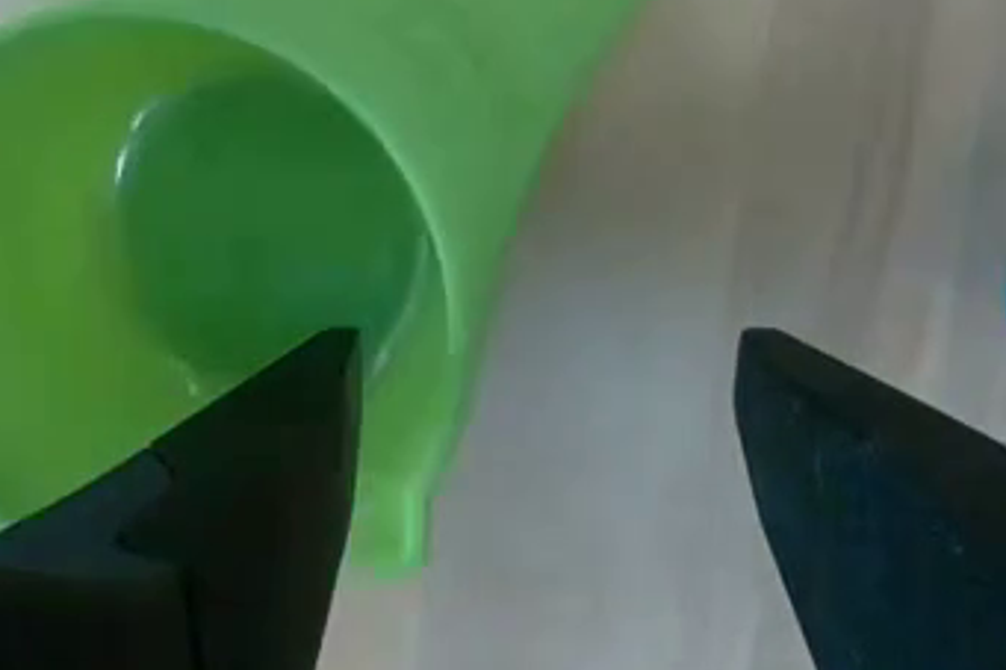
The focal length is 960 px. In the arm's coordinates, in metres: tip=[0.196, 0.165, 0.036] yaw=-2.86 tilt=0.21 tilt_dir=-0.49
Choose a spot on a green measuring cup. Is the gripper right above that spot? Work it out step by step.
Green measuring cup: at (205, 169)
Spot straight below the gripper: (585, 265)
Offset right in the image ~ -0.063 m
Offset up in the image ~ 0.015 m
Image right, in the arm's axes = (cos(yaw), sin(yaw)) = (cos(-2.86), sin(-2.86)) = (-0.961, -0.278)
Image up, in the arm's axes = (-sin(yaw), cos(yaw)) = (0.278, -0.961)
Move = offset right * image right + offset up * image up = -0.063 * (-0.961, -0.278) + 0.015 * (0.278, -0.961) = (0.065, 0.003) m
Target = tip + move = (0.196, 0.165) + (0.065, 0.003) = (0.261, 0.168) m
Length of the move = sqrt(0.065**2 + 0.003**2) = 0.065 m
Lined up (within 0.02 m)? 0.065 >= 0.02, so no
